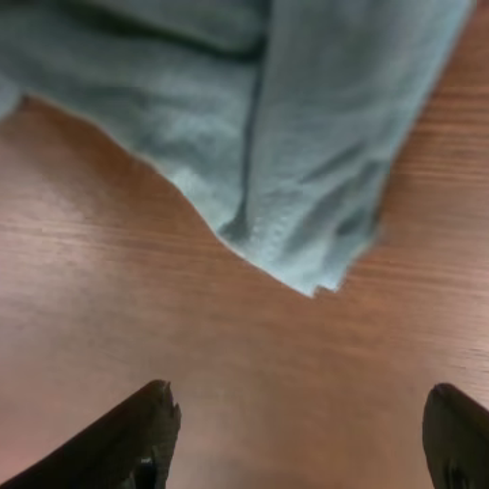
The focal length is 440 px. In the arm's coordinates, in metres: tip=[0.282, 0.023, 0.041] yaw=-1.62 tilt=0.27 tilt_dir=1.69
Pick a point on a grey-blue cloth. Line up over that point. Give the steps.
Grey-blue cloth: pixel (258, 94)
Where the gripper would land: (342, 283)
Gap right in the picture ≈ -0.025 m
Gap up in the picture ≈ 0.056 m
Picture right, in the arm's axes = (cos(yaw), sin(yaw)) = (cos(-1.62), sin(-1.62)) = (-0.049, -0.999)
Picture up, in the arm's axes = (-sin(yaw), cos(yaw)) = (0.999, -0.049)
Move = gap right × picture right + gap up × picture up = -0.025 × (-0.049, -0.999) + 0.056 × (0.999, -0.049) = (0.057, 0.022) m
Target = tip + move = (0.282, 0.023) + (0.057, 0.022) = (0.339, 0.045) m
Distance to move = √(0.057² + 0.022²) = 0.061 m
Lined up to begin with (within 0.02 m)? 0.061 ≥ 0.02, so no
